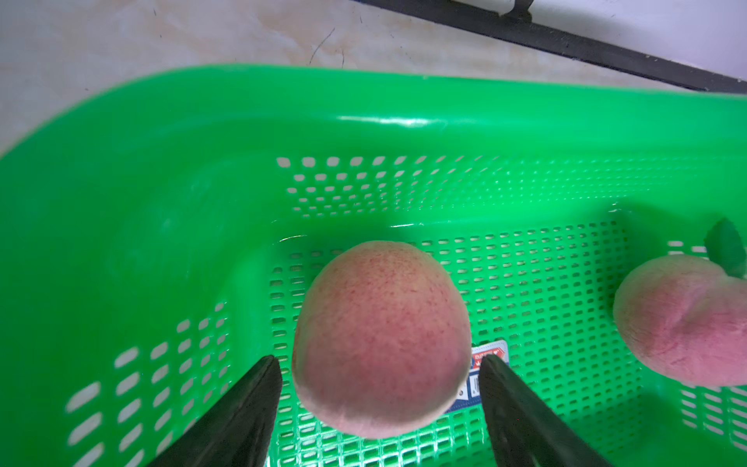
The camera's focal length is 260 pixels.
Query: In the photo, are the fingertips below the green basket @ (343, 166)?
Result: Yes.
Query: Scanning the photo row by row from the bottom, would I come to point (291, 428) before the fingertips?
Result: Yes.
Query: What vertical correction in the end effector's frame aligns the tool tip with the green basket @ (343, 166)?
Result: 6.5 centimetres up.
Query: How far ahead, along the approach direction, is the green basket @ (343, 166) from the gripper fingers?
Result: 2.4 centimetres.
